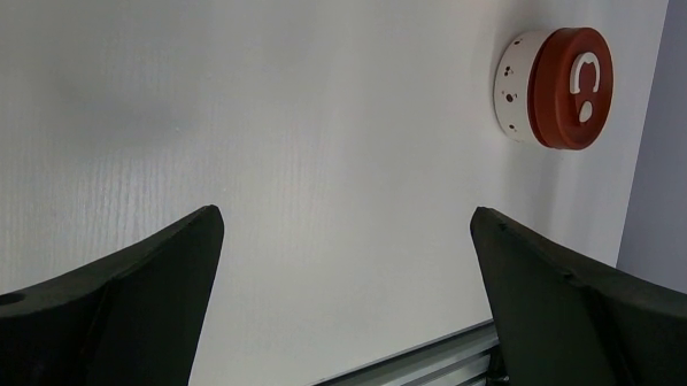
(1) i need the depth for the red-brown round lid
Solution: 40 cm
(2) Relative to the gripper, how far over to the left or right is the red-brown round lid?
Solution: 20 cm right
